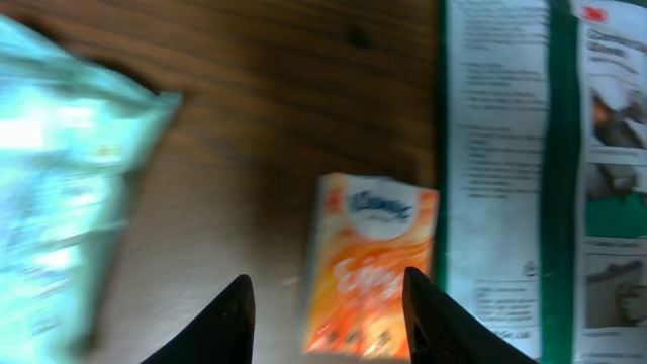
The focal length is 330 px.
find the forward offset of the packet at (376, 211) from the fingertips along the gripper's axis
~5.0 centimeters
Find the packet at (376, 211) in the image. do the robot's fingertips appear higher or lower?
Lower
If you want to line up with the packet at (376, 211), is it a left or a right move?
Right
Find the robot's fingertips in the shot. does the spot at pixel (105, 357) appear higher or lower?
Lower
